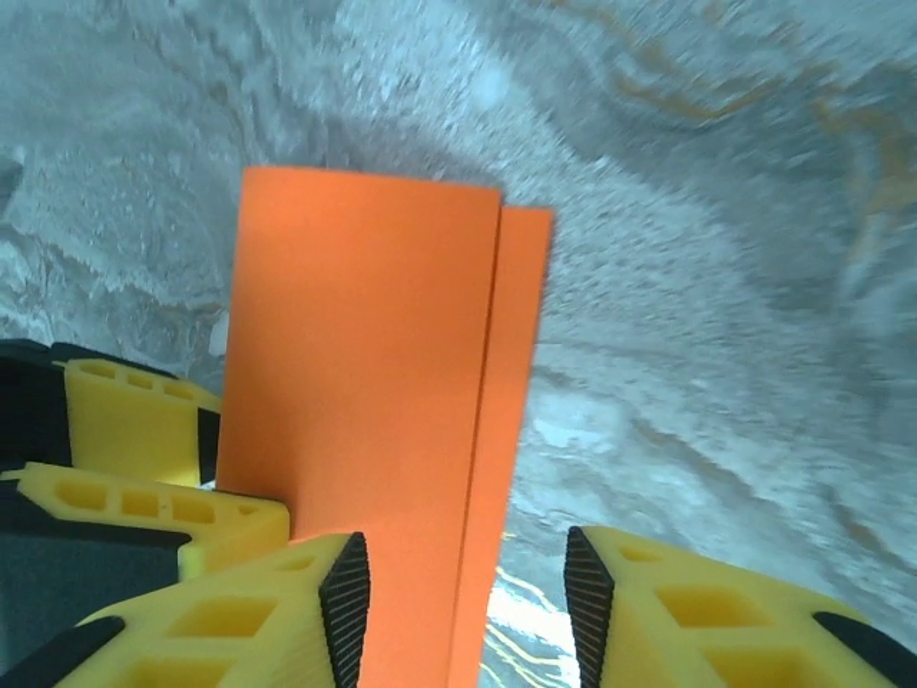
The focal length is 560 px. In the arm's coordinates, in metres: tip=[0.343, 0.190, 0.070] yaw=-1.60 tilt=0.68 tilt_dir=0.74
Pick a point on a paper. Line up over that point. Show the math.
Paper: at (374, 403)
Going straight down, the gripper lands at: (575, 487)
Gap right in the picture ~ -0.051 m
Gap up in the picture ~ 0.022 m
Picture right, in the arm's axes = (cos(yaw), sin(yaw)) = (cos(-1.60), sin(-1.60)) = (-0.029, -1.000)
Picture up, in the arm's axes = (-sin(yaw), cos(yaw)) = (1.000, -0.029)
Move = gap right * picture right + gap up * picture up = -0.051 * (-0.029, -1.000) + 0.022 * (1.000, -0.029) = (0.023, 0.050) m
New position = tip + move = (0.343, 0.190) + (0.023, 0.050) = (0.366, 0.240) m
Distance to move = sqrt(0.023**2 + 0.050**2) = 0.055 m
Lined up before moving (within 0.02 m)? 0.055 >= 0.02, so no
